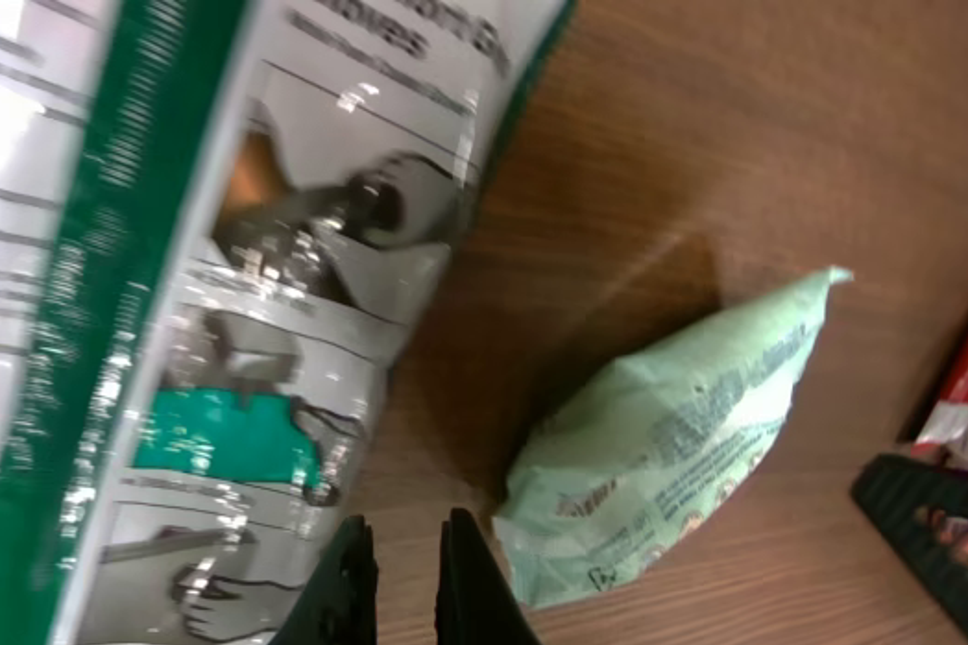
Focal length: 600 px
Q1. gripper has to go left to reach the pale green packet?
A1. no

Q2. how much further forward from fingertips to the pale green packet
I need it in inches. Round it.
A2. 3

